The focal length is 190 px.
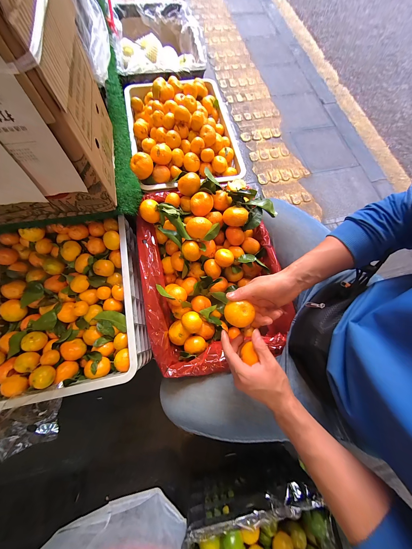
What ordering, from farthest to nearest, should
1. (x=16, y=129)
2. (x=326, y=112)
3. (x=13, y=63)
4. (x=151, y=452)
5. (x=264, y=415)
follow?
1. (x=326, y=112)
2. (x=151, y=452)
3. (x=264, y=415)
4. (x=16, y=129)
5. (x=13, y=63)

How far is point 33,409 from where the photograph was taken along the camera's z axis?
14.36 inches

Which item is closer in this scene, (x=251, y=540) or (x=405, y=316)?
(x=405, y=316)

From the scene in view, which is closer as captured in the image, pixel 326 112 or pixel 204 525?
pixel 204 525

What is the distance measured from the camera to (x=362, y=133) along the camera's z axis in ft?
4.182

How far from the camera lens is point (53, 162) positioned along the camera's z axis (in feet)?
0.990

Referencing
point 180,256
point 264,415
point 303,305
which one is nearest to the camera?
point 264,415

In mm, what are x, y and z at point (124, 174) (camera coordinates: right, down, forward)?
(-212, -260, 495)

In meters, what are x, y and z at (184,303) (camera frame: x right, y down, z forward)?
(-0.057, 0.079, 0.513)

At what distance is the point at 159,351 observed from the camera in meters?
0.451

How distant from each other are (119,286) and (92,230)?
17.7cm

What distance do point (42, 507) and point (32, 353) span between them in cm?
49.6

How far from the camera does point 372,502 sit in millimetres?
239

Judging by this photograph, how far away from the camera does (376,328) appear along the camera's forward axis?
288 mm

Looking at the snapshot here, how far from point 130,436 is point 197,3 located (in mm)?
2843

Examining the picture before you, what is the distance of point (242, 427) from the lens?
1.292 ft

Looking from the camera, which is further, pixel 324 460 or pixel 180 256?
pixel 180 256

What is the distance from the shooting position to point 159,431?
64.1 centimetres

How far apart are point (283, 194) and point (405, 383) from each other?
871 millimetres

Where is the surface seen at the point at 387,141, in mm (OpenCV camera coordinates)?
(1212, -884, 1272)

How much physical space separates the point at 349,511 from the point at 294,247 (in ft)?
1.495

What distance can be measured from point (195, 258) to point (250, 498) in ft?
1.944

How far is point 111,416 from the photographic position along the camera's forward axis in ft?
2.119
